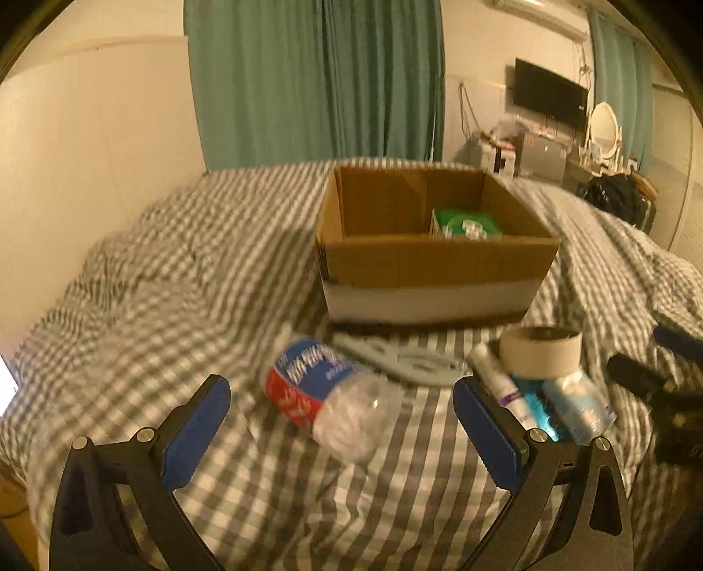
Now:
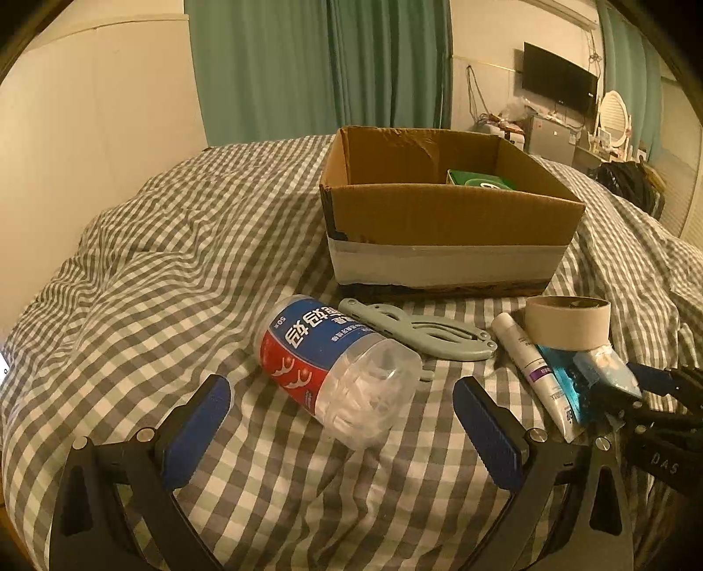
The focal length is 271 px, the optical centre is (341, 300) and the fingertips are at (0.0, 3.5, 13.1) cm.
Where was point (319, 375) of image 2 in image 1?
[316, 405]
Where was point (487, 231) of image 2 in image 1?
[466, 274]
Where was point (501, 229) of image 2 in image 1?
[479, 271]
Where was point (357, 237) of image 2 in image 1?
[348, 283]
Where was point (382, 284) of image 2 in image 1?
[371, 322]
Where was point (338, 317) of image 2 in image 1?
[331, 355]
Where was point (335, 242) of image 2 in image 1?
[328, 284]
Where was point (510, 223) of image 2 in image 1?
[487, 266]
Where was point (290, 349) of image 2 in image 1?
[291, 383]
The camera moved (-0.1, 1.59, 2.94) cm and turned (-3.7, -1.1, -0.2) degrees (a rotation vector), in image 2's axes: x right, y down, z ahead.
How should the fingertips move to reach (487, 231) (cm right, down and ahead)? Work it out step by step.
In image 1: (466, 274)
Lens distortion: too large to triangulate
Estimated depth ≈ 17.0 cm
Right of the camera ≈ 10.5 cm
Down from the camera ≈ -5.0 cm
From the fingertips = (right, down, depth) − fingertips = (10.5, -5.0, 17.0) − (0.0, 3.5, 13.1) = (10.5, -8.5, 3.9) cm
Between the fingers? no
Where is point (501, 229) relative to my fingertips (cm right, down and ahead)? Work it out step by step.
In image 1: (479, 271)
Lens distortion: too large to triangulate
Estimated depth ≈ 16.8 cm
Right of the camera ≈ 11.7 cm
Down from the camera ≈ -5.3 cm
From the fingertips = (right, down, depth) − fingertips = (11.7, -5.3, 16.8) − (0.0, 3.5, 13.1) = (11.7, -8.8, 3.7) cm
Between the fingers? no
